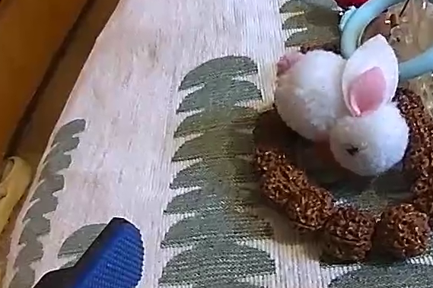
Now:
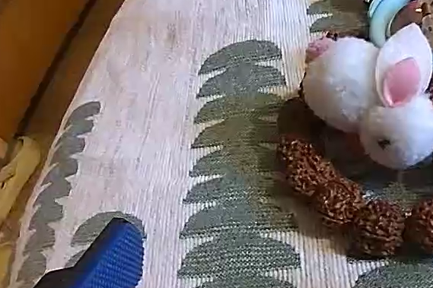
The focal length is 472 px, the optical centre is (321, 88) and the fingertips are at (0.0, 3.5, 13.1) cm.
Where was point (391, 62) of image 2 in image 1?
[357, 73]
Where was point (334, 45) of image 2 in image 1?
[304, 58]
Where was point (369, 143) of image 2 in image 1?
[339, 151]
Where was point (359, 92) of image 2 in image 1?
[327, 103]
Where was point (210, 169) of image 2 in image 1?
[189, 181]
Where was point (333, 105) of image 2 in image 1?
[303, 116]
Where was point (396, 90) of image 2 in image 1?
[363, 100]
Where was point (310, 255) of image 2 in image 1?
[285, 261]
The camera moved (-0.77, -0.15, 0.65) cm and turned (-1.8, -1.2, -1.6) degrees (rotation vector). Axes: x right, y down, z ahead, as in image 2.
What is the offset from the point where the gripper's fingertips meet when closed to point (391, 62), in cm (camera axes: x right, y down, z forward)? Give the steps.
Match in image 1: (357, 73)
Lens distortion: small
Corrected for the turn = (357, 73) rotated by (1.8, 1.2, 1.6) degrees = (368, 59)
Shift in x = 368 − 391 = -23 px
Pixels from centre = 368 − 321 = 47 px
Depth = (focal length × move right − pixels from centre × move ahead) / shift = (472 × (-0.77) − 47 × 0.65) / (-23) = (-363.44 − 30.55) / (-23) = -393.99 / (-23) = 17.1 cm
Right of the camera = (x − centre x) × depth / focal length = (391 − 321) × 17.1 / 472 = 2.5 cm
Down from the camera = (y − centre y) × depth / focal length = (62 − 88) × 17.1 / 472 = -0.9 cm
From the fingertips = (right, down, depth) − fingertips = (2.5, -0.9, 17.1) − (0.0, 3.5, 13.1) = (2.5, -4.4, 4.0) cm
Would closing now pinch that exact spot? no
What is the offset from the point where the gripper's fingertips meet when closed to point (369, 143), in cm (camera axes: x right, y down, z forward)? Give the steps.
Match in image 1: (339, 151)
Lens distortion: small
Corrected for the turn = (339, 151) rotated by (1.8, 1.2, 1.6) degrees = (347, 137)
Shift in x = 347 − 369 = -22 px
Pixels from centre = 347 − 321 = 26 px
Depth = (focal length × move right − pixels from centre × move ahead) / shift = (472 × (-0.77) − 26 × 0.65) / (-22) = (-363.44 − 16.9) / (-22) = -380.34 / (-22) = 17.3 cm
Right of the camera = (x − centre x) × depth / focal length = (369 − 321) × 17.3 / 472 = 1.8 cm
Down from the camera = (y − centre y) × depth / focal length = (143 − 88) × 17.3 / 472 = 2.0 cm
From the fingertips = (right, down, depth) − fingertips = (1.8, 2.0, 17.3) − (0.0, 3.5, 13.1) = (1.8, -1.5, 4.2) cm
Would closing now pinch that exact spot? no
